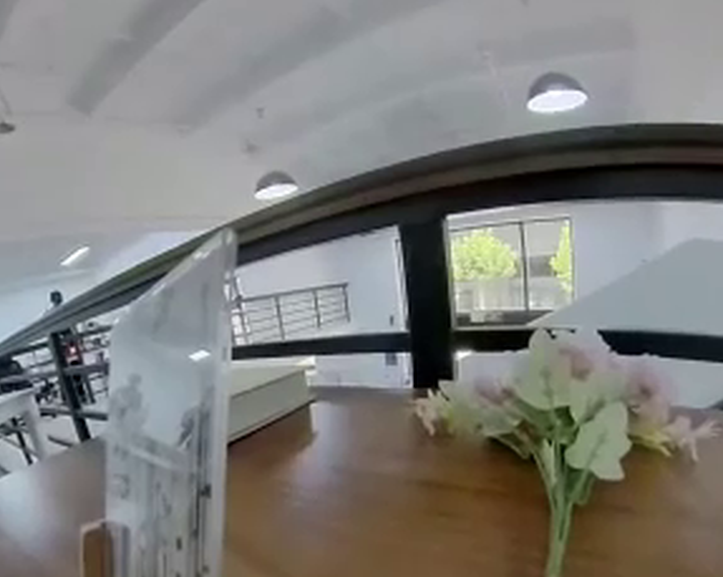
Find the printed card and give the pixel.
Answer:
(167, 442)

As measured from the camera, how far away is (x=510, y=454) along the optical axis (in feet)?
0.91

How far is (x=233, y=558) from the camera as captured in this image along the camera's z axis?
168mm

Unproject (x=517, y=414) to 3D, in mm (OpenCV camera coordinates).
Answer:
(114, 80, 268)

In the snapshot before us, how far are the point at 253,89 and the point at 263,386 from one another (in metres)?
5.23

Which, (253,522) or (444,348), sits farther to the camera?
(444,348)

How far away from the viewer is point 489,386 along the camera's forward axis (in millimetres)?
307

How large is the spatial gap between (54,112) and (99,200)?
120.9cm

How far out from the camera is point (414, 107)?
229.06 inches

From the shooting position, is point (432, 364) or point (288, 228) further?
point (288, 228)

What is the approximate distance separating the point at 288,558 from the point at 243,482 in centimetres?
11.3

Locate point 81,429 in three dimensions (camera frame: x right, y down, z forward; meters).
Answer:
(-1.107, 0.501, 1.178)

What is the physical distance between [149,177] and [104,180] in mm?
638

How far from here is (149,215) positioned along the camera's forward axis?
468.2 centimetres

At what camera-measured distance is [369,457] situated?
29.4 cm

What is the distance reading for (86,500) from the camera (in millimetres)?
245

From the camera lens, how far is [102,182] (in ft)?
13.72

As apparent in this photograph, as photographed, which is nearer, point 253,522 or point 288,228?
point 253,522
